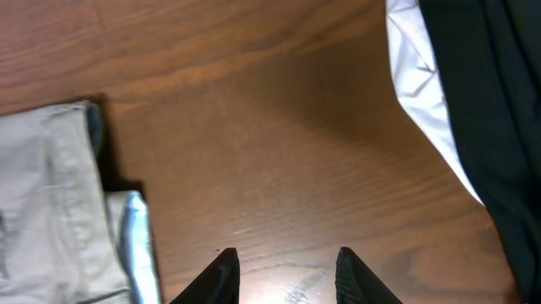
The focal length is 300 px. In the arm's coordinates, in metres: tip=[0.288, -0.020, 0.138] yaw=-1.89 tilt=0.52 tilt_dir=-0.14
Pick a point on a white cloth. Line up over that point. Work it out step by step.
White cloth: at (64, 278)
Going straight down, the gripper lands at: (308, 220)
Offset right in the image ≈ -0.219 m
Offset up in the image ≈ -0.054 m
Image right, in the arm's axes = (cos(yaw), sin(yaw)) = (cos(-1.89), sin(-1.89)) = (-0.314, -0.949)
Image up, in the arm's axes = (-sin(yaw), cos(yaw)) = (0.949, -0.314)
Move = offset right × image right + offset up × image up = -0.219 × (-0.314, -0.949) + (-0.054) × (0.949, -0.314) = (0.018, 0.225) m
New position = tip + move = (0.288, -0.020) + (0.018, 0.225) = (0.306, 0.205) m
Length of the move = √(0.018² + 0.225²) = 0.226 m
Lined up before the move (within 0.02 m)? 0.226 ≥ 0.02, so no
